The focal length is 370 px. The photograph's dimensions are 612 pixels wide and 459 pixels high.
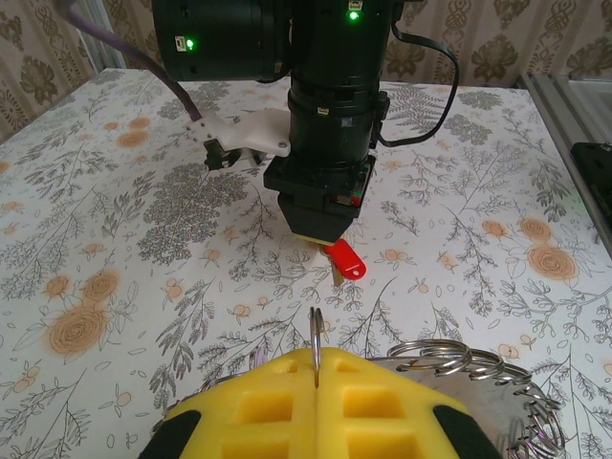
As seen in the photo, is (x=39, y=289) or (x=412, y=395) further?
(x=39, y=289)

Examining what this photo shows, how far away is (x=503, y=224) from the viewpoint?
0.36 metres

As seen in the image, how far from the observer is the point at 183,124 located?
51.1 centimetres

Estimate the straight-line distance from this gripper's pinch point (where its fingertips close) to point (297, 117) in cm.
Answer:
17.3

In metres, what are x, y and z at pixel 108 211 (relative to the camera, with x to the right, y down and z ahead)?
(-0.211, -0.019, 0.390)

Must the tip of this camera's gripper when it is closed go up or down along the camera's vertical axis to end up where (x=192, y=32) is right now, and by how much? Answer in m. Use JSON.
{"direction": "up", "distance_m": 0.132}

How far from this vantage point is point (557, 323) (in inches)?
11.15

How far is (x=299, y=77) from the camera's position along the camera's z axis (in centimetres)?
21.5

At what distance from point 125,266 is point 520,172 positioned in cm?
42.2

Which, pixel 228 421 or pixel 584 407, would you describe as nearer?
pixel 228 421

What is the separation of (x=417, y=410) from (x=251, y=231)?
311mm

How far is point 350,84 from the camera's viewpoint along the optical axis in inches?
8.17

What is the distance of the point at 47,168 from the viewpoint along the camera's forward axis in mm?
448

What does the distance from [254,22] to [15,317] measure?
0.30 m

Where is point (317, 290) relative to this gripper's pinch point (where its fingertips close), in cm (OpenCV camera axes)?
(0.5, 1.6, 21.9)

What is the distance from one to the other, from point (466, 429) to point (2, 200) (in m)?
0.51

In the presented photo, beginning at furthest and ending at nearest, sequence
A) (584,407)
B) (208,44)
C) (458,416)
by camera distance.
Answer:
(584,407) > (208,44) > (458,416)

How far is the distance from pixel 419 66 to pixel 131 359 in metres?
0.59

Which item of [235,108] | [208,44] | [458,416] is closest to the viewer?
[458,416]

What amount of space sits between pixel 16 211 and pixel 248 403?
44.4 cm

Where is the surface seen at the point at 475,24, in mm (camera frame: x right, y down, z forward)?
(250, -309, 554)

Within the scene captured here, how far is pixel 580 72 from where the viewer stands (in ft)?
1.89

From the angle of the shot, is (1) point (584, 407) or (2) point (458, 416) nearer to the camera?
(2) point (458, 416)

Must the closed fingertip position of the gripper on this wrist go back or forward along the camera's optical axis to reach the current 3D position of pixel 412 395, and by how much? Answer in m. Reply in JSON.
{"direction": "back", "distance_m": 0.027}

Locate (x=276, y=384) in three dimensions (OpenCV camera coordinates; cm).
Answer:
(-0.6, 3.0, 7.2)

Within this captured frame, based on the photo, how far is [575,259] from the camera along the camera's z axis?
326 mm

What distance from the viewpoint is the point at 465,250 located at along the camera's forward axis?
0.34m
